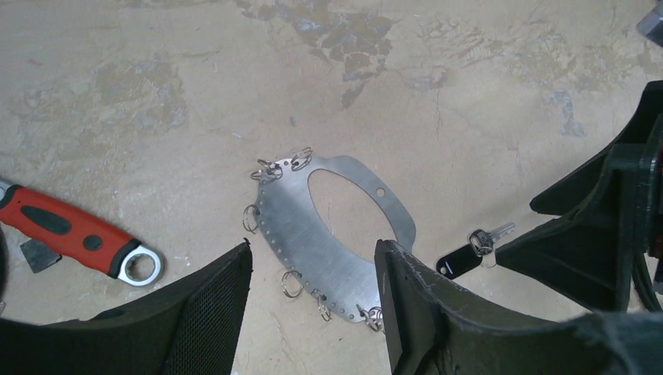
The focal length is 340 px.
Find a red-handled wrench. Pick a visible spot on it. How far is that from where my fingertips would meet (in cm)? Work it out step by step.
Where the fingertips would meet: pixel (318, 245), depth: about 14.8 cm
Red-handled wrench: pixel (79, 236), depth: about 26.5 cm
Ahead = object depth - fingertip depth = 26.5 - 14.8 = 11.7 cm
Right of the fingertips: about -19.7 cm
Down from the fingertips: about 1.2 cm
Straight-line distance = sqrt(ahead^2 + right^2 + down^2) = sqrt(11.7^2 + (-19.7)^2 + 1.2^2) = 22.9 cm
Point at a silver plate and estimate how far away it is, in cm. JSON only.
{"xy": [337, 273], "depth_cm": 30.0}
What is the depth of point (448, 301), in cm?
8.4
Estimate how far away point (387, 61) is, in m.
0.350
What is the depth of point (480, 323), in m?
0.065
